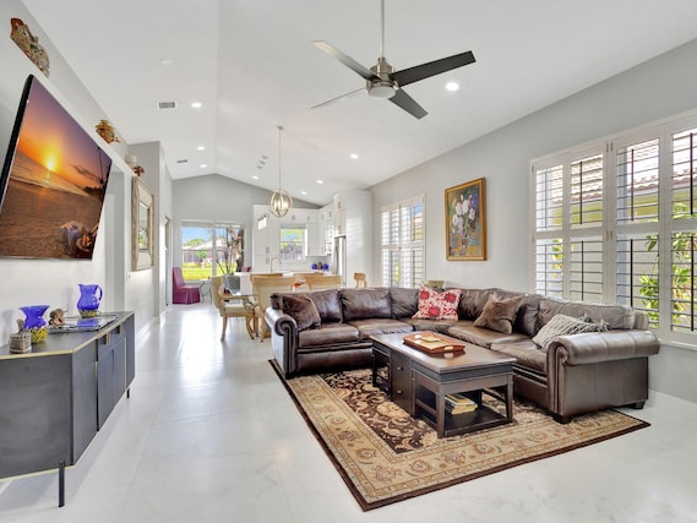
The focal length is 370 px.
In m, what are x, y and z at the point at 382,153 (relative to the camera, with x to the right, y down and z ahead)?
(0.63, -1.93, 6.68)

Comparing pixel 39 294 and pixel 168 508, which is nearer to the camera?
pixel 168 508

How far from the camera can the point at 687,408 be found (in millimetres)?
2918

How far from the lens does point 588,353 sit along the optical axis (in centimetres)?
276

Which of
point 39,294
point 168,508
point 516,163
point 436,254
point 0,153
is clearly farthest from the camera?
point 436,254

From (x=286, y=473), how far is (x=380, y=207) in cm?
680

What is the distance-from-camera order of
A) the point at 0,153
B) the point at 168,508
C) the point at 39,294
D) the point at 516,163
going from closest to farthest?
1. the point at 168,508
2. the point at 0,153
3. the point at 39,294
4. the point at 516,163

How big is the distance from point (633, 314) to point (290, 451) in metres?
3.03

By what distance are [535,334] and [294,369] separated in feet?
8.33

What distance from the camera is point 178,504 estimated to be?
1.97 m

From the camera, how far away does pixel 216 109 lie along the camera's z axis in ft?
20.8

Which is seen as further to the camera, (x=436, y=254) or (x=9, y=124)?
(x=436, y=254)

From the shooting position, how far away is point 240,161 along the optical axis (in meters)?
9.45

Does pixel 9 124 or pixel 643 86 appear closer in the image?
pixel 9 124

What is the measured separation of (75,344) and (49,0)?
279cm

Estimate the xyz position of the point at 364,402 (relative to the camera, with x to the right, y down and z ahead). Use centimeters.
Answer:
(15, 125, 332)

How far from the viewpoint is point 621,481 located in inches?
81.6

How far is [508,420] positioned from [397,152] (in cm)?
486

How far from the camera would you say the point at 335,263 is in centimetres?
955

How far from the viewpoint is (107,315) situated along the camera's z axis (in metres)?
3.18

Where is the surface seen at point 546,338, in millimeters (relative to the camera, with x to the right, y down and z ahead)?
(1769, 687, 3254)

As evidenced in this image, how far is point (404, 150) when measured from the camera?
20.8 ft

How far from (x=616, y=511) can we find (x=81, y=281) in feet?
14.3
